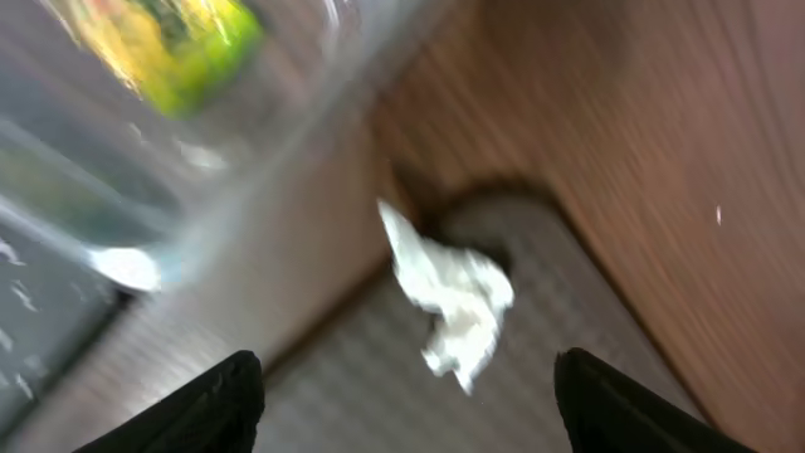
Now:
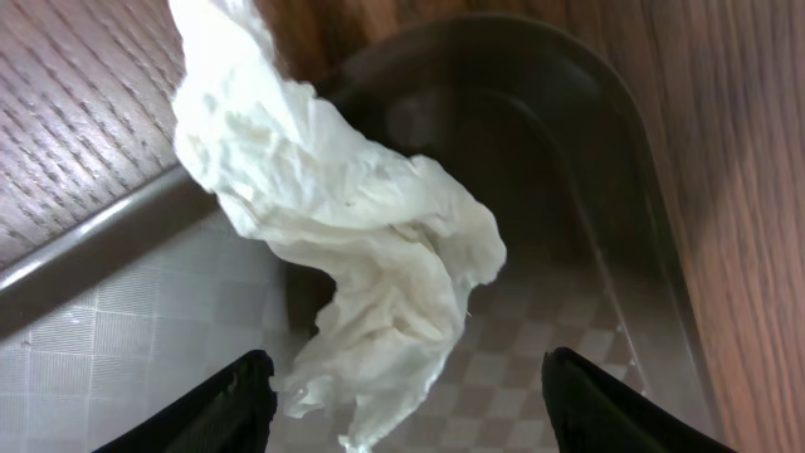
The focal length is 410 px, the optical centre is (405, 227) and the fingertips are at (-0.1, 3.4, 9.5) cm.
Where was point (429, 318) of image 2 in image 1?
[481, 322]
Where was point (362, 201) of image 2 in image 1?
[449, 281]
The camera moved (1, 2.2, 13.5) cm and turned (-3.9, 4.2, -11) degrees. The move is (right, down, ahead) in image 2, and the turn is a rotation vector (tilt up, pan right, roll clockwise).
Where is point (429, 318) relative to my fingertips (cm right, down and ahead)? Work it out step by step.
In image 1: (481, 322)
Lens distortion: small, but the point shifts too little to triangulate reliably
Depth by eye ≈ 8.8 cm
Right of the camera = (x - centre x) · depth / focal length = (429 - 405) · 8.8 / 410 = 0.5 cm
Down from the camera = (y - centre y) · depth / focal length = (318 - 227) · 8.8 / 410 = 2.0 cm
From the fingertips = (right, down, depth) - fingertips = (0.5, 2.0, 8.8) - (-0.1, 3.4, 9.5) = (0.6, -1.4, -0.7) cm
Between the fingers? maybe
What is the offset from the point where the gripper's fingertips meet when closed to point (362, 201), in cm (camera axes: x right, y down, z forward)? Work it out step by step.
In image 1: (449, 281)
Lens distortion: small
Without the rotation = (449, 281) rotated by (3.9, -4.2, 11) degrees = (410, 257)
Shift in y = 257 - 201 = 56 px
Pixels from centre = 257 - 227 = 30 px
Depth = (focal length · move down - pixels from centre · move ahead) / shift = (410 · 2.2 - 30 · 13.5) / 56 = (902 - 405) / 56 = 497 / 56 = 8.9 cm
Right of the camera = (x - centre x) · depth / focal length = (362 - 405) · 8.9 / 410 = -0.9 cm
Down from the camera = (y - centre y) · depth / focal length = (201 - 227) · 8.9 / 410 = -0.6 cm
From the fingertips = (right, down, depth) - fingertips = (-0.9, -0.6, 8.9) - (-0.1, 3.4, 9.5) = (-0.8, -4.0, -0.6) cm
Between the fingers? no
